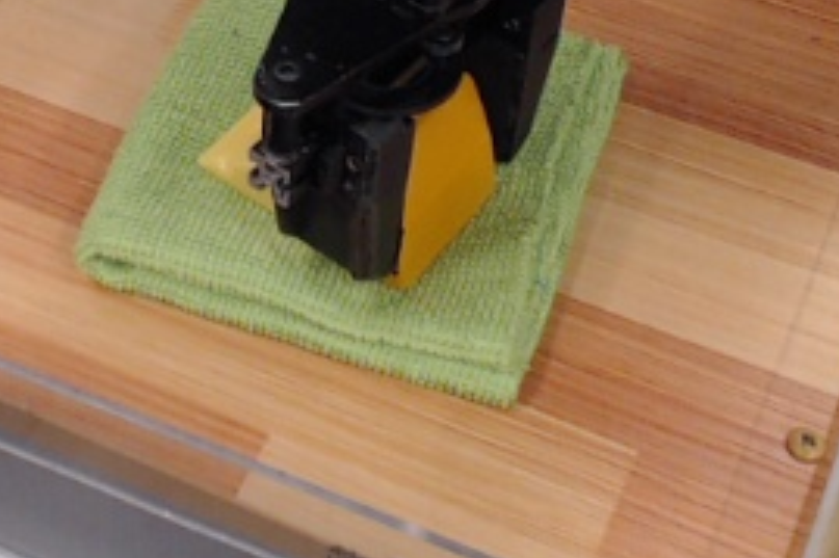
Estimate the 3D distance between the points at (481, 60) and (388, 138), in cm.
6.3
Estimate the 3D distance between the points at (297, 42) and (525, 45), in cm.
7.1
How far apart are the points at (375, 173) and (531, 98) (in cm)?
6.7
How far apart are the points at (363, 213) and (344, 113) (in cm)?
2.3
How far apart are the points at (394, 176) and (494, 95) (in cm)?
5.8
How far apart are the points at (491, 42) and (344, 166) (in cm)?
6.7
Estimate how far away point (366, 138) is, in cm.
36.3
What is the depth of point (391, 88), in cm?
38.0
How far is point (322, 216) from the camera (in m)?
0.399
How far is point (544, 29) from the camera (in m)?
0.407
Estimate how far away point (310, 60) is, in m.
0.357
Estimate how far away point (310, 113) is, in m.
0.369
